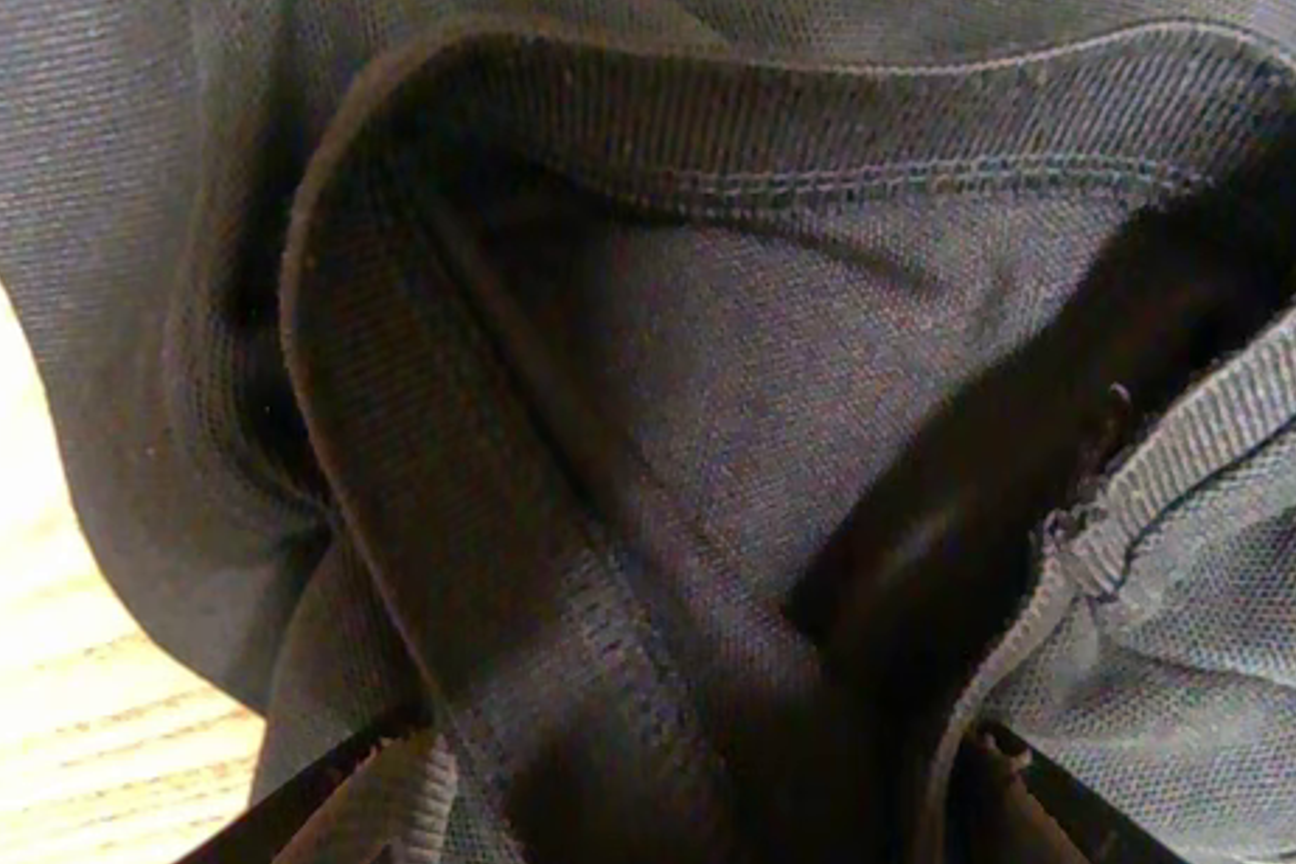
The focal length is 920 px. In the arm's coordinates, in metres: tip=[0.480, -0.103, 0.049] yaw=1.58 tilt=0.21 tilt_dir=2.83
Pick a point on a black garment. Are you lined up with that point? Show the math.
Black garment: pixel (699, 335)
Where the gripper would land: (671, 563)
Gap right in the image ≈ 0.002 m
Gap up in the image ≈ 0.039 m
Image right, in the arm's axes = (cos(yaw), sin(yaw)) = (cos(1.58), sin(1.58)) = (-0.009, 1.000)
Image up, in the arm's axes = (-sin(yaw), cos(yaw)) = (-1.000, -0.009)
Move = gap right × image right + gap up × image up = 0.002 × (-0.009, 1.000) + 0.039 × (-1.000, -0.009) = (-0.039, 0.002) m
Goal = tip + move = (0.480, -0.103) + (-0.039, 0.002) = (0.441, -0.101) m
Length of the move = √((-0.039)² + 0.002²) = 0.039 m
Lined up (within 0.02 m)? 0.039 ≥ 0.02, so no
